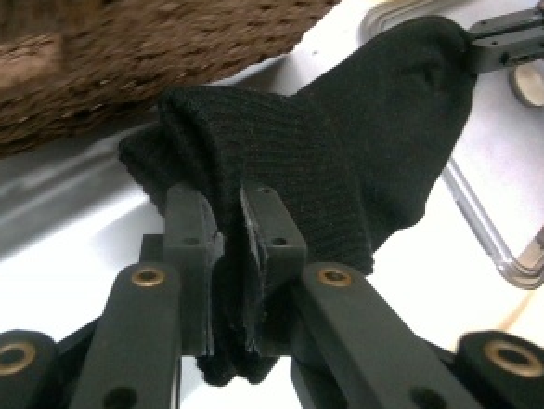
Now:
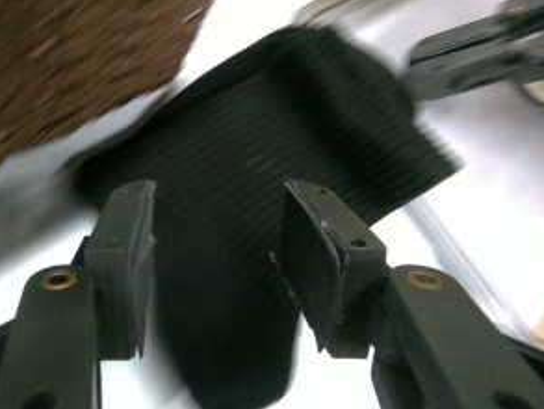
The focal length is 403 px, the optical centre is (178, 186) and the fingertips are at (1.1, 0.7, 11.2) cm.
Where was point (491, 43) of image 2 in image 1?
[530, 30]
